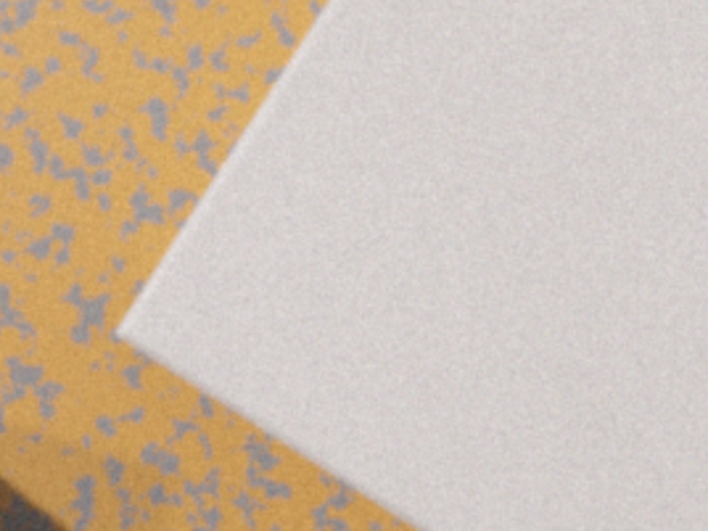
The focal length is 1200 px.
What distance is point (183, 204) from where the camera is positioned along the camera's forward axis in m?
0.161

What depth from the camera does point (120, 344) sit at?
6.36 inches

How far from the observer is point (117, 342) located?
162mm

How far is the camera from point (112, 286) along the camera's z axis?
16.1 cm

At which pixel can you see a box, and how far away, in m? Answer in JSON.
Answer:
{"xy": [640, 260], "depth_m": 0.111}

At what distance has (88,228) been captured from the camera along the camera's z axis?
0.527 feet

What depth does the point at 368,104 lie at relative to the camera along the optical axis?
0.109m
